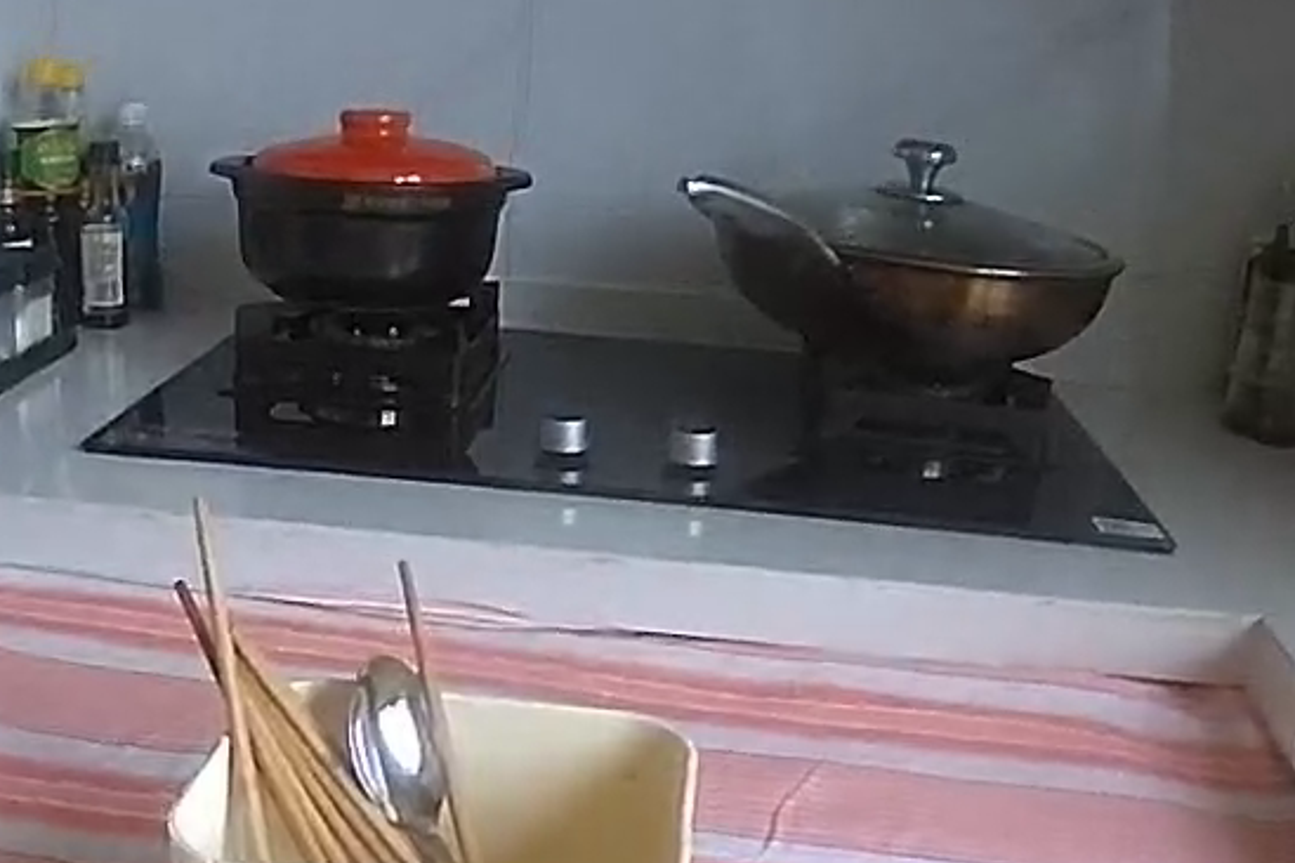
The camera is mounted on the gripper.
Vertical direction in the photo, the spoon near 390,720 to the pot near 364,218: up.
the depth move for the spoon near 390,720 to reach the pot near 364,218, relative to the camera, is farther
In order to be centred horizontally, the spoon near 390,720 would have to be shifted to the right.
